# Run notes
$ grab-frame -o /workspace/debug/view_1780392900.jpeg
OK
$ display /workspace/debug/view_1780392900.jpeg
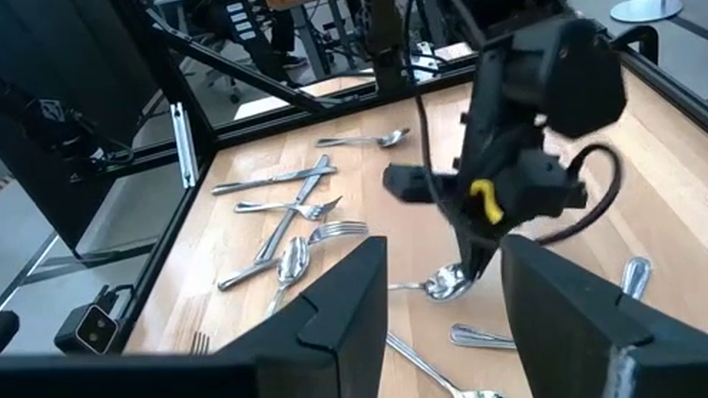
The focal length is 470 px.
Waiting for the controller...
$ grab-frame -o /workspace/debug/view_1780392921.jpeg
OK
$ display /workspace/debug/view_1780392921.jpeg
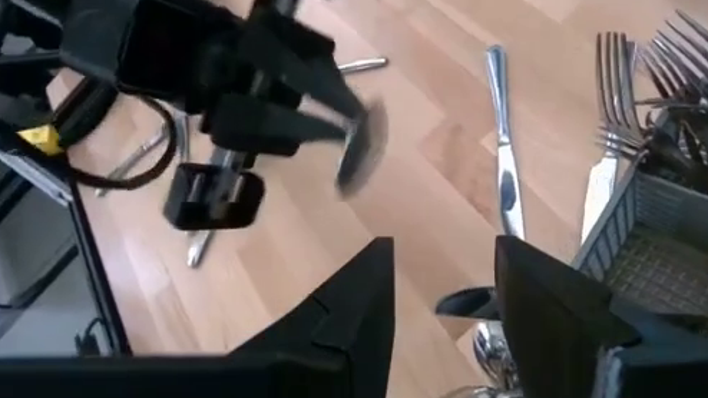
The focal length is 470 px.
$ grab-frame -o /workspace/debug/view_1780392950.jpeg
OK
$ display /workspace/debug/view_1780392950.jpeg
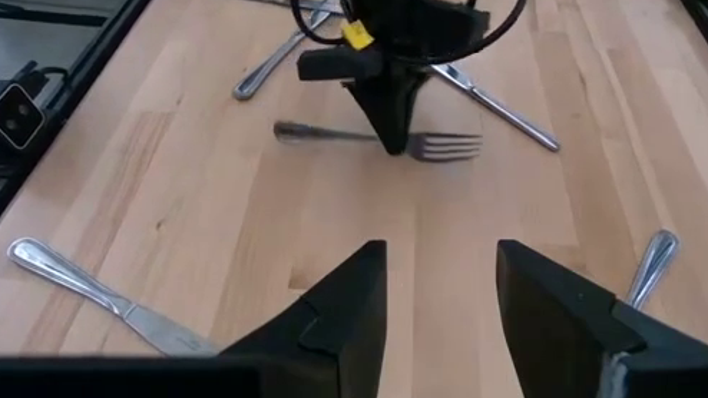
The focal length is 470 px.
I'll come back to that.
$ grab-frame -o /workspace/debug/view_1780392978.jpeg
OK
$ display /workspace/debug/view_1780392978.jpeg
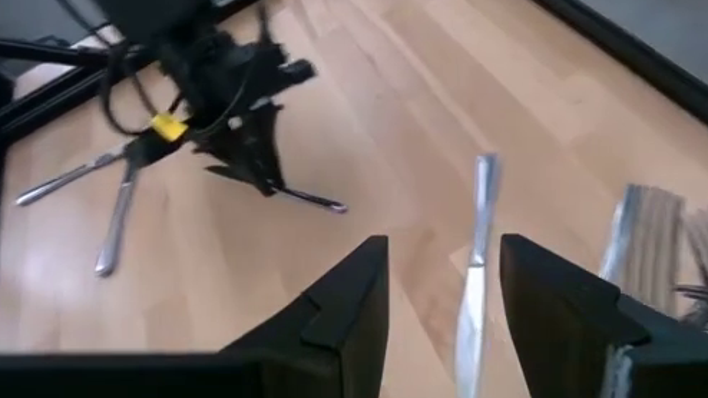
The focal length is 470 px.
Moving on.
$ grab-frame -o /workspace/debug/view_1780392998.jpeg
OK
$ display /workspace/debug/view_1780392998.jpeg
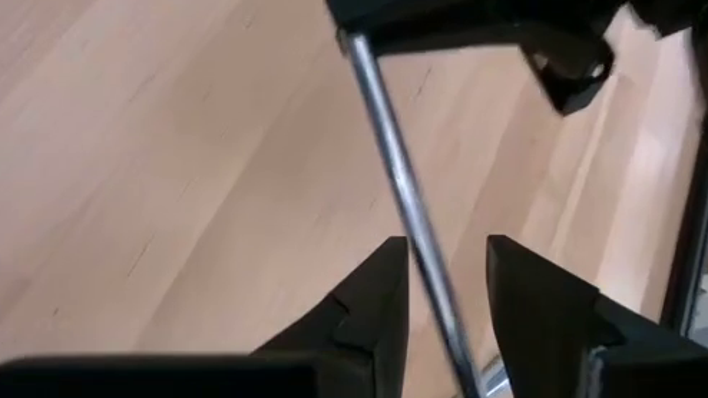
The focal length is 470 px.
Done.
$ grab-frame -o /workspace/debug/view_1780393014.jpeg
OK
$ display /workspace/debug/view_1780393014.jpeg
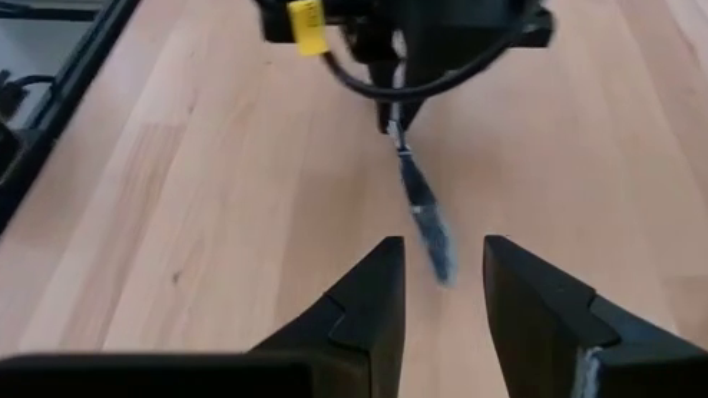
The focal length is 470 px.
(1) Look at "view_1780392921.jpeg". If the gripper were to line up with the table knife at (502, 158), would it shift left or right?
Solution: Right
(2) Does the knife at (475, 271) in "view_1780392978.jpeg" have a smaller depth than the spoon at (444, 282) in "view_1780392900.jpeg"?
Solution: Yes
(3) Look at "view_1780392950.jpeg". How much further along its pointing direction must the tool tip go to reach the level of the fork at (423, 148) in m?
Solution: Around 0.334 m
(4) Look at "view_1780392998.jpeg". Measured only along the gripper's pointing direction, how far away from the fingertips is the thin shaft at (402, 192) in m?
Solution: Around 0.009 m
